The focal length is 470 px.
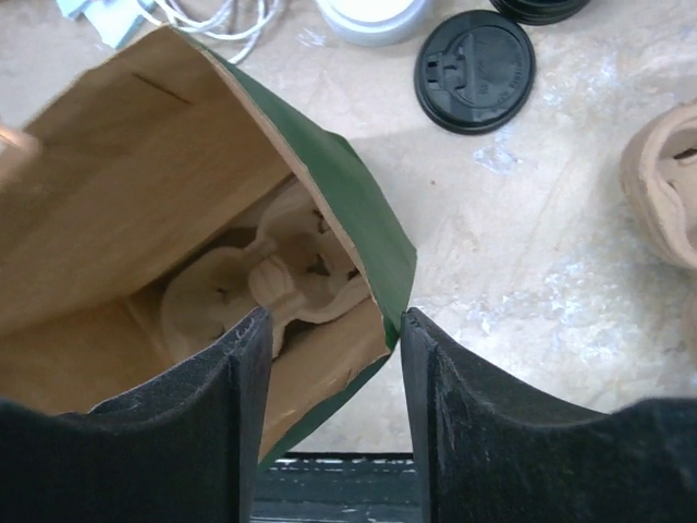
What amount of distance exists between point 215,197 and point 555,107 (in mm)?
262

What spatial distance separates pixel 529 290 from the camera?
1.248 feet

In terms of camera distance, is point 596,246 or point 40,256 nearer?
point 40,256

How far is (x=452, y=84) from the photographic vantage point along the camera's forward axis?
1.166ft

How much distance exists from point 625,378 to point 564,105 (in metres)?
0.220

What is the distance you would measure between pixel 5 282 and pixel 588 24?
41.0 cm

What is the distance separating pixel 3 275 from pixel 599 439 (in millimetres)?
260

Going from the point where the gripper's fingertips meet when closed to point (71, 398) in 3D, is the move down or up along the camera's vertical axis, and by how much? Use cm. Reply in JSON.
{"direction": "down", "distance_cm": 6.6}

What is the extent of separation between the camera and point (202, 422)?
0.073 metres

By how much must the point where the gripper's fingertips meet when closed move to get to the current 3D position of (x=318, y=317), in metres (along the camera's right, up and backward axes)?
(-0.018, -0.023, -0.195)

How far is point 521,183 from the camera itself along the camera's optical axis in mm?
372

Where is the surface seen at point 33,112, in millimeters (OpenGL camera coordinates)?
(-291, 137, -430)

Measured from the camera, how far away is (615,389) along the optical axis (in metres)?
0.379

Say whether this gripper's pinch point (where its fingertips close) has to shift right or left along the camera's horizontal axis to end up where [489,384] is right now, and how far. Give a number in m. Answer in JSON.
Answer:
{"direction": "right", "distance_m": 0.030}

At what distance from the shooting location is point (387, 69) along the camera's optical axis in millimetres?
377

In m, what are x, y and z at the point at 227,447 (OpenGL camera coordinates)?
(-0.023, -0.035, -0.088)

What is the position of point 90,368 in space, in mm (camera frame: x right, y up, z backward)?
(-170, -71, -306)

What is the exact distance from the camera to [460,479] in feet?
0.250

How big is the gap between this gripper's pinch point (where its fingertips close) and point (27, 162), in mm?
132

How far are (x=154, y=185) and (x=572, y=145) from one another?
30.0 centimetres

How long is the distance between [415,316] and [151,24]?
1.289ft

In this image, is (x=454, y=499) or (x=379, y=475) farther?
(x=379, y=475)

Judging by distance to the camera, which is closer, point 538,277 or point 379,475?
point 538,277

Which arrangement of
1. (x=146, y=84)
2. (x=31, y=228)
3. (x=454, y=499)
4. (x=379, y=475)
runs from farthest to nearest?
(x=379, y=475), (x=31, y=228), (x=146, y=84), (x=454, y=499)

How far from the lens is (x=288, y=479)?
0.431 metres

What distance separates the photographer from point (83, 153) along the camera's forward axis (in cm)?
19.3

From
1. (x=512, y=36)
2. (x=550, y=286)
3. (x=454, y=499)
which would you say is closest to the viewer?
(x=454, y=499)
